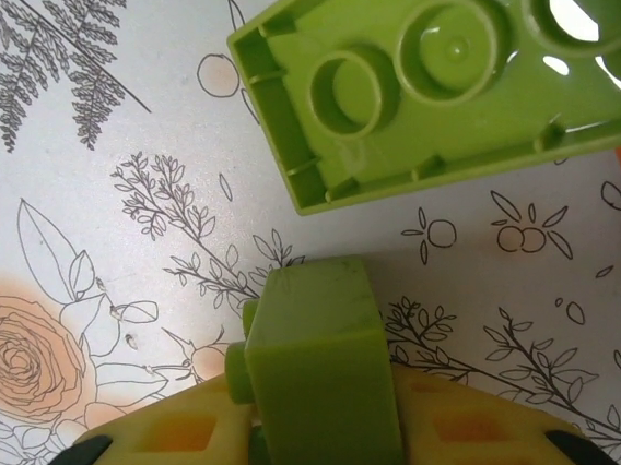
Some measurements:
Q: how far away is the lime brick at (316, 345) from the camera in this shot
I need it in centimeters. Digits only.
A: 6.1
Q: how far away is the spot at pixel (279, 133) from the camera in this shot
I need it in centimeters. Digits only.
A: 7.1
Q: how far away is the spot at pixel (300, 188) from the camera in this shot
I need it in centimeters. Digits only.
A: 7.2
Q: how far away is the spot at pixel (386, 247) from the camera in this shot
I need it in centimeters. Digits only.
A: 8.5
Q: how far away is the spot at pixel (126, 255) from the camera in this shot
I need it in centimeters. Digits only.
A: 9.6
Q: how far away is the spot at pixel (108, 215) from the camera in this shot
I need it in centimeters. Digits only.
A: 9.4
